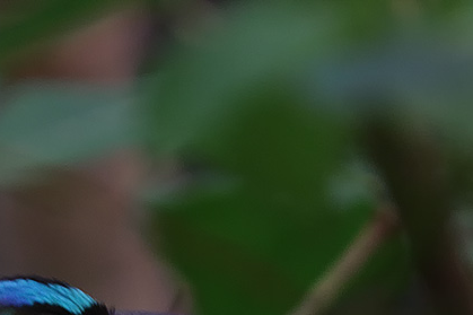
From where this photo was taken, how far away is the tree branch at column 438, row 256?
473 mm.
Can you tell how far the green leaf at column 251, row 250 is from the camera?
631 mm.
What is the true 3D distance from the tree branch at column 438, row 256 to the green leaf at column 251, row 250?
162 mm.
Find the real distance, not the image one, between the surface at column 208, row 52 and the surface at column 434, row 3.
77 mm.
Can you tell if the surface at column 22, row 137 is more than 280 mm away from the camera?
Yes.
